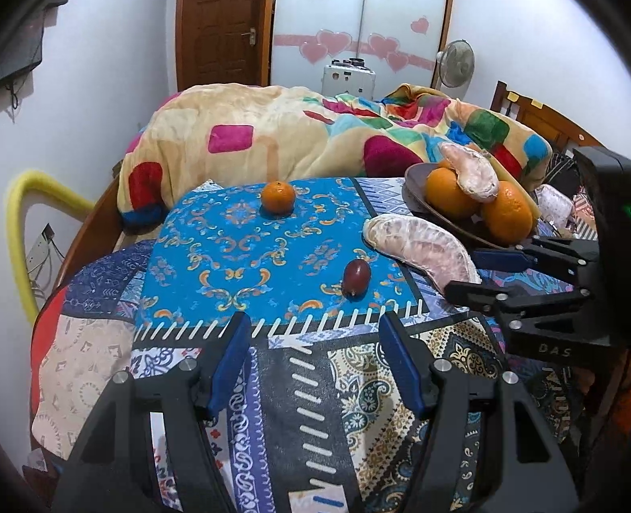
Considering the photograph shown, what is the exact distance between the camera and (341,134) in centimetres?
44.1

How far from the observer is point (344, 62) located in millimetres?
1342

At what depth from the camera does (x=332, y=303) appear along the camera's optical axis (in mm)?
162

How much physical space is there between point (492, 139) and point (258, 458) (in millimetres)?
876

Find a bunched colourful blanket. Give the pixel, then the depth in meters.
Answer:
(275, 127), 0.460 meters

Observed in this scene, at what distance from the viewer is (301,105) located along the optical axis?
0.658 meters

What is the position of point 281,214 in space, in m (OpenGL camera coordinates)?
(-0.033, 0.041, -0.234)

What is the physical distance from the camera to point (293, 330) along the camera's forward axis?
146 millimetres

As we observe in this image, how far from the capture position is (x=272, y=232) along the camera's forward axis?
21.2cm

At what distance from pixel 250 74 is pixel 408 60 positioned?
1.492 m

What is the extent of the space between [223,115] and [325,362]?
21.74 inches

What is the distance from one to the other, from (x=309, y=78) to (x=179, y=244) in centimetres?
198.0

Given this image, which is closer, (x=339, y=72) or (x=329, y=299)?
(x=329, y=299)

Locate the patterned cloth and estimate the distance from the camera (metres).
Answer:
(243, 243), 0.201 metres

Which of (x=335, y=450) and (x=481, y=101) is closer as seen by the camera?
(x=335, y=450)

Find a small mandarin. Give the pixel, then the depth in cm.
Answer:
(278, 197), 22.2 cm

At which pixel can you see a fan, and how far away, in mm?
(456, 62), 1119 mm

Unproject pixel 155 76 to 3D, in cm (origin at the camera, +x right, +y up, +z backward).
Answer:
(-145.4, 161.9, -142.7)

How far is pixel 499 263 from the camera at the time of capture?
0.163 meters

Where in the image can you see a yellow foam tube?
(18, 219)

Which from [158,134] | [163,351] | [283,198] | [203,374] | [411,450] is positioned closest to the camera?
[203,374]

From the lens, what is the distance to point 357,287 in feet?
0.536
